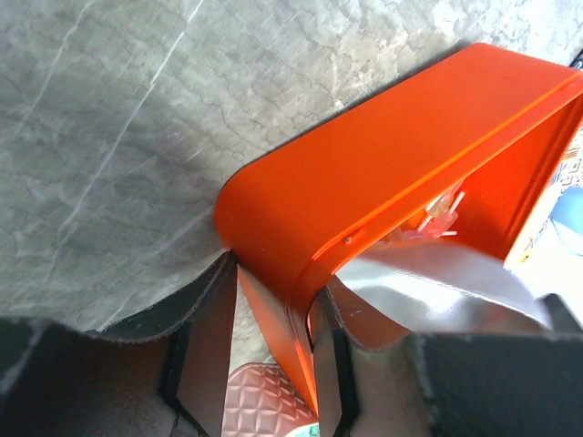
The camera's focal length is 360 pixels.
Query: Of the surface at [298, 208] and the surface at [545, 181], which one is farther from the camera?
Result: Looks like the surface at [545, 181].
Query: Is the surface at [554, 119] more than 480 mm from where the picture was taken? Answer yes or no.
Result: no
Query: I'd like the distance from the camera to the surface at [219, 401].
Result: About 109 mm from the camera.
